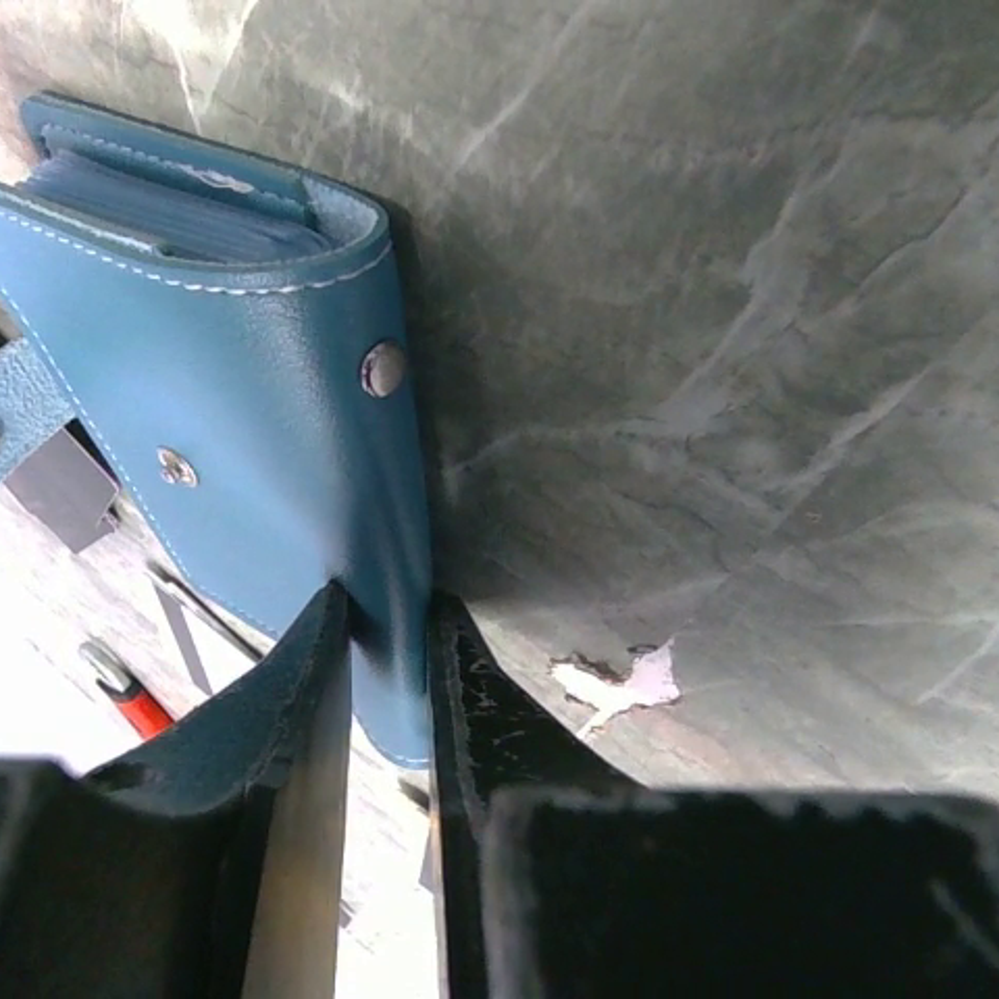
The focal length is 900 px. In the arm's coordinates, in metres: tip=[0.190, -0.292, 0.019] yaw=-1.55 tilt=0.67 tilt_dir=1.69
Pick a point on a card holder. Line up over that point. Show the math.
Card holder: at (184, 261)
Spot straight below the gripper: (437, 570)
Error right in the picture ≈ -0.022 m
Error up in the picture ≈ 0.066 m
Picture right, in the arm's axes = (cos(yaw), sin(yaw)) = (cos(-1.55), sin(-1.55)) = (0.021, -1.000)
Picture up, in the arm's axes = (-sin(yaw), cos(yaw)) = (1.000, 0.021)
Move = error right * picture right + error up * picture up = -0.022 * (0.021, -1.000) + 0.066 * (1.000, 0.021) = (0.066, 0.023) m
Target = tip + move = (0.190, -0.292) + (0.066, 0.023) = (0.256, -0.269) m
Distance to move = sqrt(0.066^2 + 0.023^2) = 0.070 m
Lined up already (within 0.02 m)? 0.070 >= 0.02, so no
